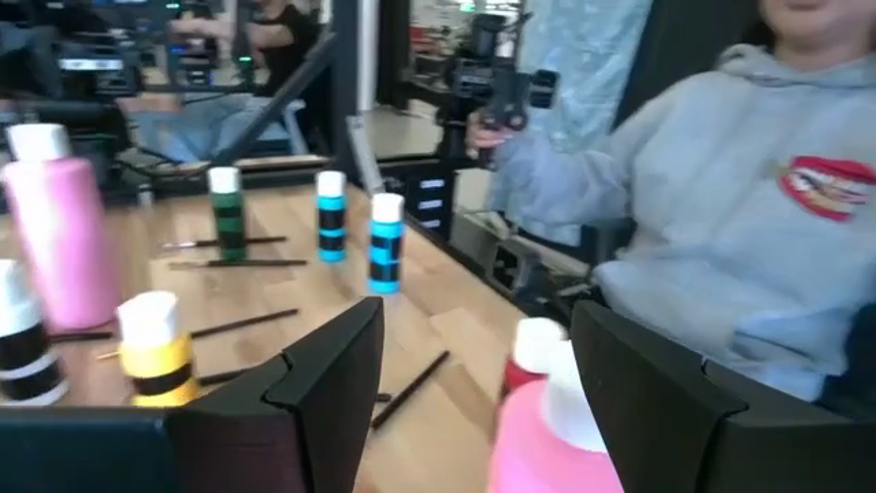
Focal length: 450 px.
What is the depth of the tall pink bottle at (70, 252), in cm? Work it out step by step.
Physical size ≈ 16.5 cm
Edges: (31, 124), (94, 327)
Size in pixels = √((94 − 31)² + (327 − 124)²) = 213 px
Distance from the camera = focal length × physical size ÷ size in pixels = 450 × 16.5 ÷ 213 = 34.9 cm
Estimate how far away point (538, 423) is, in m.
0.137
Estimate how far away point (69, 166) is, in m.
0.324
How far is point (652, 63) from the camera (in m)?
1.576
